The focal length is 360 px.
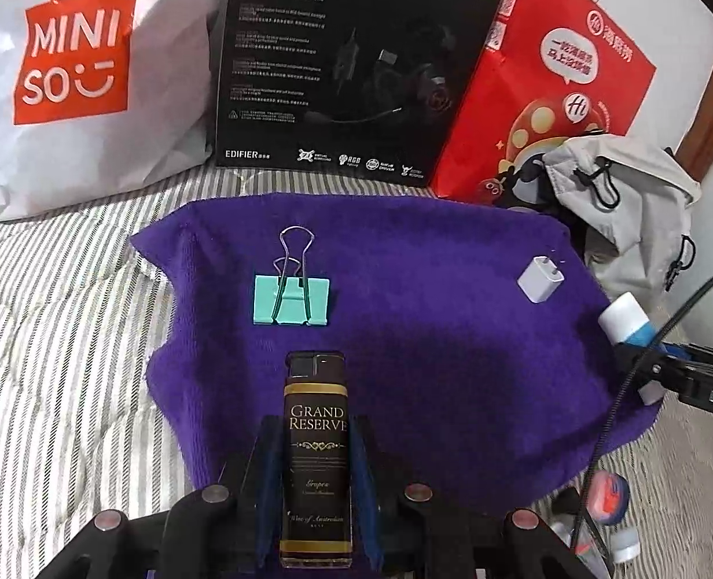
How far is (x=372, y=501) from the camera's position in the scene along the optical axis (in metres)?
0.071

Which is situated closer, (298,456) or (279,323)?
(298,456)

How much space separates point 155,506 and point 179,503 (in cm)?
9.0

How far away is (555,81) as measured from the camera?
25.1cm

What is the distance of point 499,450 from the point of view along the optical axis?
0.581ft

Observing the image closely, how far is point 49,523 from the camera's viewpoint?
90 mm

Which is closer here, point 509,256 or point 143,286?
point 143,286

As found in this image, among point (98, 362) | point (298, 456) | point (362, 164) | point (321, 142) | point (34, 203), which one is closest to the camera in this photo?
point (298, 456)

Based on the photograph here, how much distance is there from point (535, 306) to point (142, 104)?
13.07 inches

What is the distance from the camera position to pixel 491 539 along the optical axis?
0.196 feet

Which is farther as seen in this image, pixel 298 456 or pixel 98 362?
pixel 98 362

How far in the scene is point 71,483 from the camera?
10.8 cm

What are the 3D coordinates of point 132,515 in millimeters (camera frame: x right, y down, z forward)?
(-98, 99, 111)

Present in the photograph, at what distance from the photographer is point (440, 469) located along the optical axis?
0.530 ft

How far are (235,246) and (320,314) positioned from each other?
0.219 ft

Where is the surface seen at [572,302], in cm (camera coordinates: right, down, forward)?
(20.4, 0.6, 29.1)

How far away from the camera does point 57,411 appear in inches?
5.01

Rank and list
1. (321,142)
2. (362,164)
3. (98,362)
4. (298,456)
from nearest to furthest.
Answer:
(298,456) < (98,362) < (321,142) < (362,164)

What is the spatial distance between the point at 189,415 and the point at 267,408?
1.87 inches

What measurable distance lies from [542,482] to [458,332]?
0.367 ft

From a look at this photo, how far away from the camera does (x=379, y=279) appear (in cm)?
23.9

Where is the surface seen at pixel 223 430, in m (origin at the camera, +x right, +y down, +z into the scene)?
(-0.054, 0.057, 0.128)

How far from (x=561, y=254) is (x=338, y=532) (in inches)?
12.49
